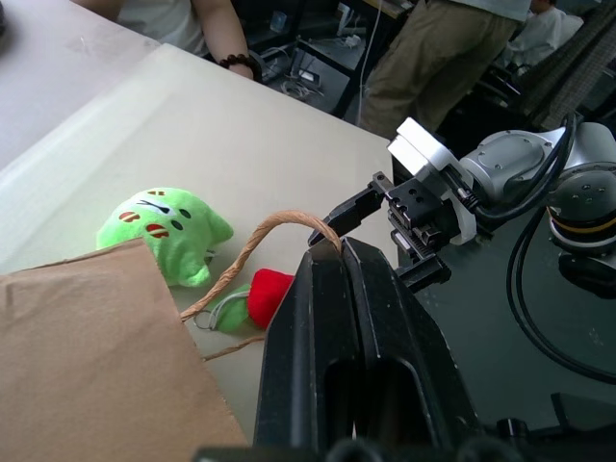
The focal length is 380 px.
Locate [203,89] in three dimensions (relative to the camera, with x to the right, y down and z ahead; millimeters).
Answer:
(-134, -181, 482)

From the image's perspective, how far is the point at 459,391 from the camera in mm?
60

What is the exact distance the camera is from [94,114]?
375 millimetres

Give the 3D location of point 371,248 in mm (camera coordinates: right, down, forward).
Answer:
(14, 4, 85)

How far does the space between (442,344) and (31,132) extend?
39.1 centimetres

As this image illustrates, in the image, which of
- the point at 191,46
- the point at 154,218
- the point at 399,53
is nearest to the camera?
the point at 154,218

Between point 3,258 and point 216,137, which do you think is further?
point 216,137

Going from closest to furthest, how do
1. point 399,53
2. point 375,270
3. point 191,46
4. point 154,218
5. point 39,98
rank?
1. point 375,270
2. point 154,218
3. point 39,98
4. point 191,46
5. point 399,53

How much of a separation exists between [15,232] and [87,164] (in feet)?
0.293

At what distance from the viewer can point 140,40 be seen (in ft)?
1.650

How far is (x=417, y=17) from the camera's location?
0.969 m

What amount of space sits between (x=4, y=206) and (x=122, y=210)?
104 mm

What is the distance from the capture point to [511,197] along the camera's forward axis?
0.261 meters

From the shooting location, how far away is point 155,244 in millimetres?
242

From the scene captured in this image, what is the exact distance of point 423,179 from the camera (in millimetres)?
242

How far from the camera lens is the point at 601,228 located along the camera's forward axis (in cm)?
27.9

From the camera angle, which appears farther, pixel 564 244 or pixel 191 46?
pixel 191 46

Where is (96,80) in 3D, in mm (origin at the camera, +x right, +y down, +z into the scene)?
(-232, -166, 410)

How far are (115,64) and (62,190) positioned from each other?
21.8 cm

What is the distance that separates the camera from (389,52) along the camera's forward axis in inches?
41.05

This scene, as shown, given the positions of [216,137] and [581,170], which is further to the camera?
[216,137]

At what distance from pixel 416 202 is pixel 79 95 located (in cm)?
35.7

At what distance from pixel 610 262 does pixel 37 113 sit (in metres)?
0.505
